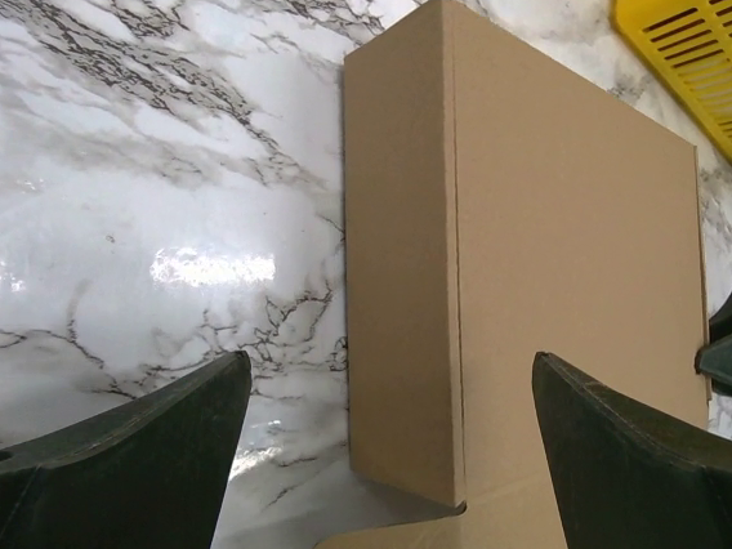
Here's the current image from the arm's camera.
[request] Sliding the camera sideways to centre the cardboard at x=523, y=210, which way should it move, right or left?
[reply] right
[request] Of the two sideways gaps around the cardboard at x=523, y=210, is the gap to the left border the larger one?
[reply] yes
